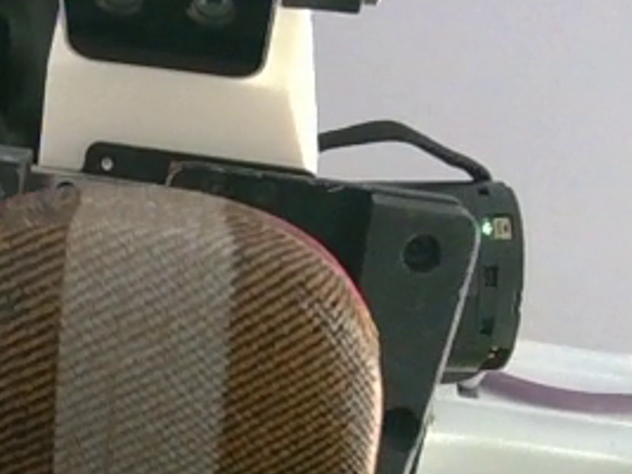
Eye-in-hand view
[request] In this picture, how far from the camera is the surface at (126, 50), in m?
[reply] 0.212 m
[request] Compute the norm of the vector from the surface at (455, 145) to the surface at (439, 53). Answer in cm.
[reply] 6.5 cm
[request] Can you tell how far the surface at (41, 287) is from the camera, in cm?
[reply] 10.7 cm
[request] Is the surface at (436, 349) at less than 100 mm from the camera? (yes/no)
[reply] no
